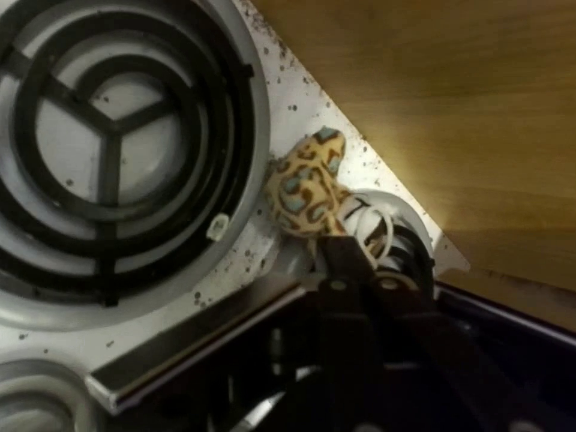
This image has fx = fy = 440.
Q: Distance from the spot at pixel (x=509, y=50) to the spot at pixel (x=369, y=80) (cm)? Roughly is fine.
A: 6 cm
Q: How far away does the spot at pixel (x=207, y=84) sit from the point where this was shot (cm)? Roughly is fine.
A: 15 cm
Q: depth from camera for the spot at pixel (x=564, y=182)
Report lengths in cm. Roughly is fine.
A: 18 cm
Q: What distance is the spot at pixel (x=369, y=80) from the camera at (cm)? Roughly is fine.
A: 18 cm
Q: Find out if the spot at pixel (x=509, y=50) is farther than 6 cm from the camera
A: yes
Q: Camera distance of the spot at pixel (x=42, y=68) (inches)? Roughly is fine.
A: 5 in
